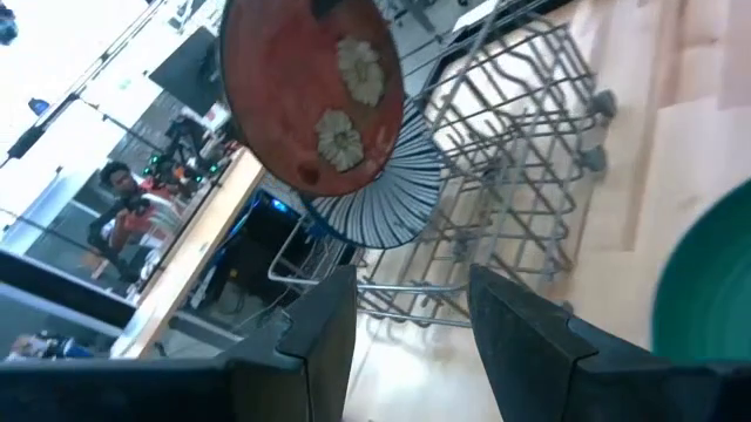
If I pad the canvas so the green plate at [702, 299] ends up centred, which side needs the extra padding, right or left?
Right.
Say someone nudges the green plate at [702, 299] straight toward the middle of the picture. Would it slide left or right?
Left.
